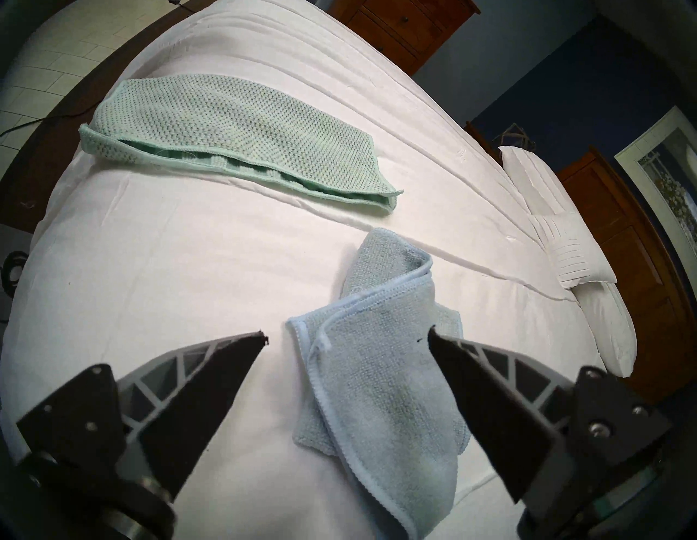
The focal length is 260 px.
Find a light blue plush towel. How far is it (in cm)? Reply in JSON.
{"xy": [377, 377], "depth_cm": 14.1}
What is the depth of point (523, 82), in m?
2.08
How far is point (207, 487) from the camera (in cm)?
9.0
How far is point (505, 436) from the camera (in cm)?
6.0
